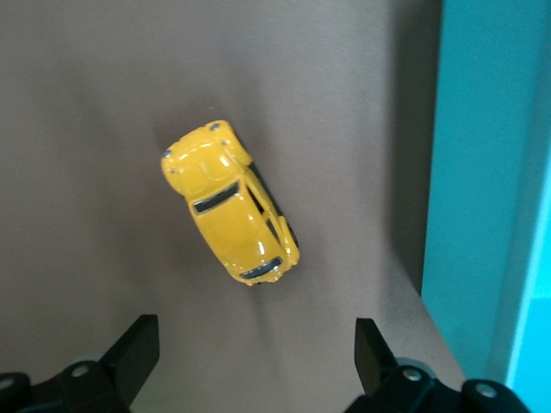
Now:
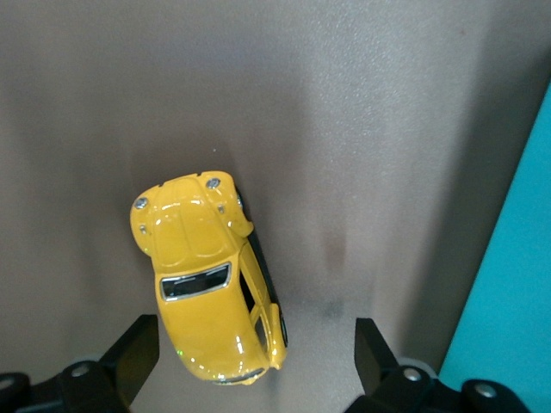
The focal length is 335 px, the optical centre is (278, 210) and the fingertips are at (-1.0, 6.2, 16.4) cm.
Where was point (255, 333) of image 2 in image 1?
[268, 230]
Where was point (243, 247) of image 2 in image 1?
[246, 171]
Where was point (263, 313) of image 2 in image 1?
[271, 216]
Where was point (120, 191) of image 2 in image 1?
[150, 155]
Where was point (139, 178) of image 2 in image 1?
[161, 142]
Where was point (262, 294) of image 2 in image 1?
[268, 203]
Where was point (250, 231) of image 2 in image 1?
[250, 161]
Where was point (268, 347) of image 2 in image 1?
[281, 242]
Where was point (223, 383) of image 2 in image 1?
[253, 278]
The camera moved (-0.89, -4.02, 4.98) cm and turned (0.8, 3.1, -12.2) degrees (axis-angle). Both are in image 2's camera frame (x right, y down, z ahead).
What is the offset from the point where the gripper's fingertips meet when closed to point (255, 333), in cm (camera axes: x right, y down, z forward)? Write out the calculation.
In image 1: (268, 230)
Lens distortion: small
Corrected for the turn = (268, 230) rotated by (-0.8, -3.1, 12.2) degrees = (245, 230)
Parallax in y = 230 − 333 = -103 px
Pixels from centre = 230 − 210 = 20 px
Depth = (focal length × move down − pixels from centre × move ahead) / parallax = (335 × (-4.02) − 20 × 4.98) / (-103) = (-1346.7 − 99.6) / (-103) = -1446.3 / (-103) = 14.0 cm
Right of the camera = (x − centre x) × depth / focal length = (255 − 278) × 14.0 / 335 = -1.0 cm
Down from the camera = (y − centre y) × depth / focal length = (333 − 210) × 14.0 / 335 = 5.1 cm
From the fingertips = (right, down, depth) − fingertips = (-1.0, 5.1, 14.0) − (-1.0, 6.2, 16.4) = (0.0, -1.1, -2.4) cm
Between the fingers? maybe
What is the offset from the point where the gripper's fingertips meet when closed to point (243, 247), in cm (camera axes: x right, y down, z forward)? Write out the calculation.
In image 1: (246, 171)
Lens distortion: small
Corrected for the turn = (246, 171) rotated by (-0.8, -3.1, 12.2) degrees = (236, 168)
Parallax in y = 168 − 247 = -79 px
Pixels from centre = 168 − 210 = -42 px
Depth = (focal length × move down − pixels from centre × move ahead) / parallax = (335 × (-4.02) − (-42) × 4.98) / (-79) = (-1346.7 − (-209.16)) / (-79) = -1137.54 / (-79) = 14.4 cm
Right of the camera = (x − centre x) × depth / focal length = (243 − 278) × 14.4 / 335 = -1.5 cm
Down from the camera = (y − centre y) × depth / focal length = (247 − 210) × 14.4 / 335 = 1.6 cm
From the fingertips = (right, down, depth) − fingertips = (-1.5, 1.6, 14.4) − (-1.0, 6.2, 16.4) = (-0.5, -4.6, -2.0) cm
Between the fingers? no
